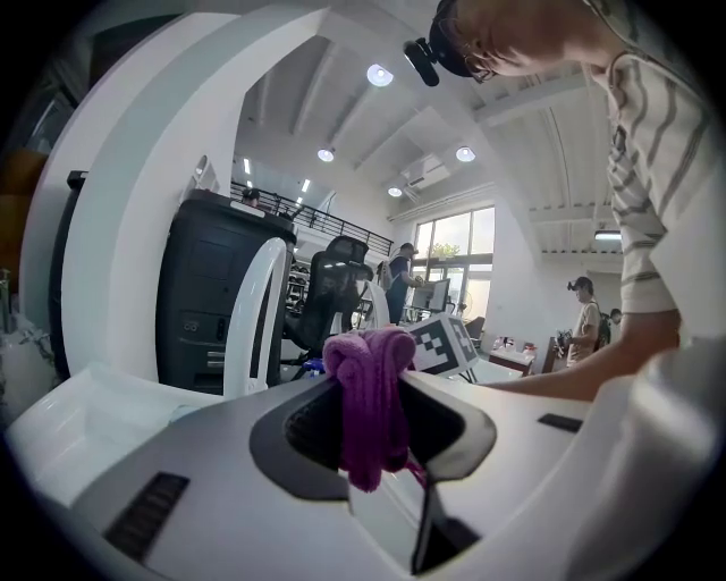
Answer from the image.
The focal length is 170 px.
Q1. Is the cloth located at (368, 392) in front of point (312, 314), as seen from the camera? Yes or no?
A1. yes

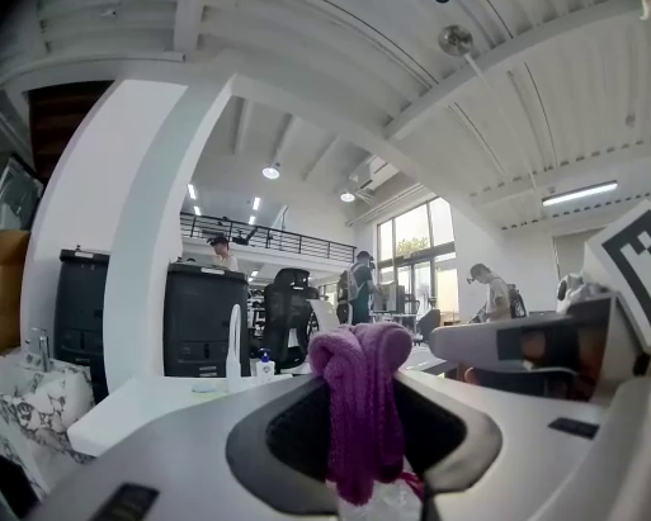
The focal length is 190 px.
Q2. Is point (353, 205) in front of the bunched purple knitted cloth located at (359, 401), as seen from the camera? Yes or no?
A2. no

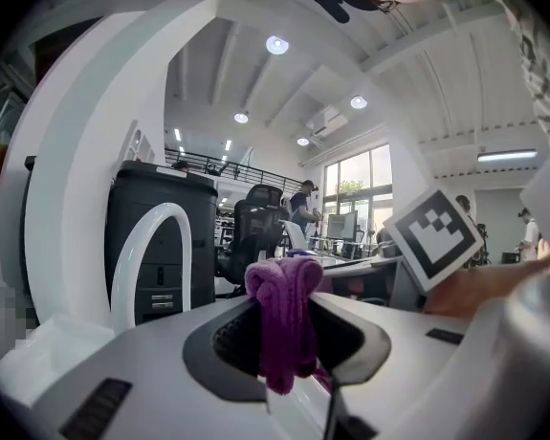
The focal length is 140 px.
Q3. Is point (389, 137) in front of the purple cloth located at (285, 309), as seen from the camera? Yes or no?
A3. no

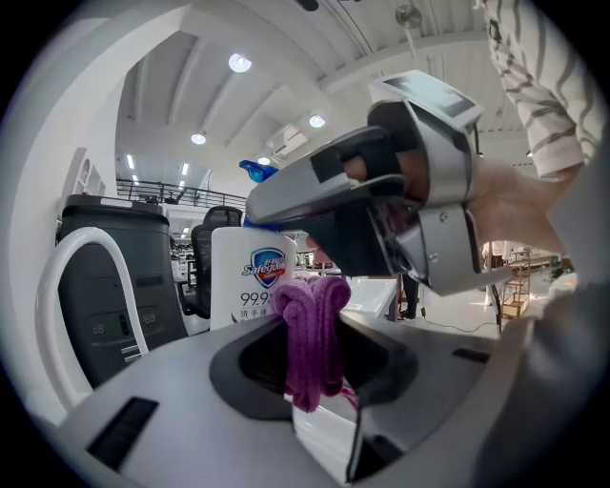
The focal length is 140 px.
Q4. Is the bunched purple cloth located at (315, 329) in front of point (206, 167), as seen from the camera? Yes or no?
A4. yes

